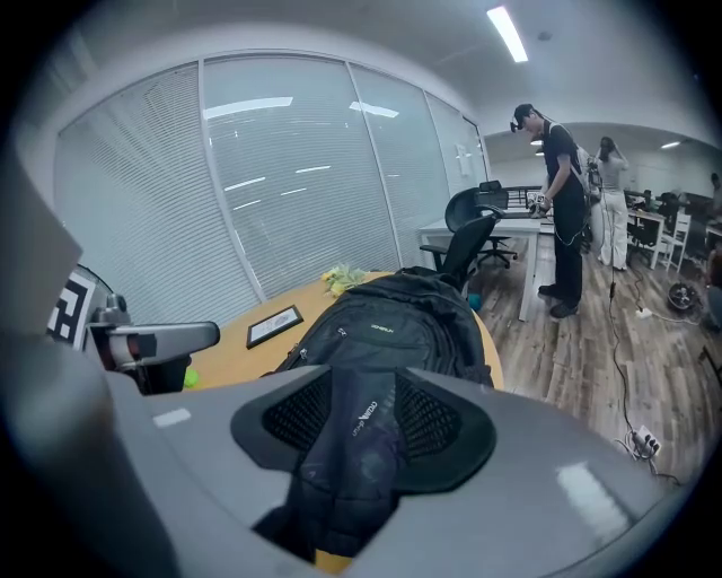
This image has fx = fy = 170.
Input: Depth-wise, the backpack at (x=390, y=326) or the spot at pixel (x=219, y=183): which comes first?
a. the backpack at (x=390, y=326) b. the spot at pixel (x=219, y=183)
Output: a
Input: Check whether the distance from the camera to the spot at pixel (x=241, y=287) is below 62 cm.
a. No b. Yes
Output: a
Input: What is the depth separation between the spot at pixel (x=398, y=186) and the spot at pixel (x=492, y=147), the farther of the two?
a. 47.3 cm b. 222.0 cm c. 102.5 cm
Output: c
